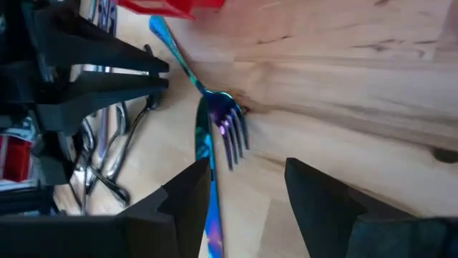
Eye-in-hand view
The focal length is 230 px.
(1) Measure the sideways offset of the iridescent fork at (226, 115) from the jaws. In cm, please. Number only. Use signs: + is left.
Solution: +1.2
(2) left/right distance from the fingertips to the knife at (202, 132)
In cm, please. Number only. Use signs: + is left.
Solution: +3.1
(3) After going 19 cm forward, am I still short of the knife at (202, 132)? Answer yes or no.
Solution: no
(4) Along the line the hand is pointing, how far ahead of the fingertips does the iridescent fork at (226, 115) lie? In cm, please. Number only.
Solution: 6.8
